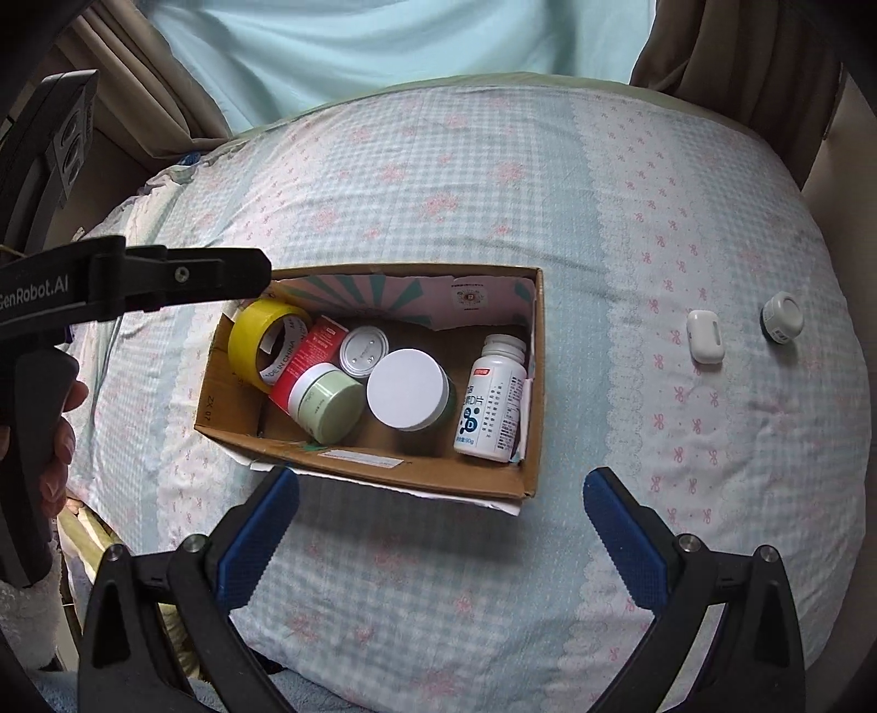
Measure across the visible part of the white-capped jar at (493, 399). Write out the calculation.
Real span ≈ 10.2 cm
Edges: (481, 457), (506, 339)
Span in the image = √((506 - 481)² + (457 - 339)²) = 121 px
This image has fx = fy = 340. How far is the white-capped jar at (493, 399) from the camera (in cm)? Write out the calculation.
Distance = focal length · real span / span in the image = 340 · 10.2 / 121 = 28.7 cm
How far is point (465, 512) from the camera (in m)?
0.291
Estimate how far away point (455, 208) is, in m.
0.381
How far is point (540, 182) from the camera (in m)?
0.367
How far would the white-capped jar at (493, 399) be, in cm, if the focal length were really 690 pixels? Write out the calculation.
Distance = focal length · real span / span in the image = 690 · 10.2 / 121 = 58.2 cm
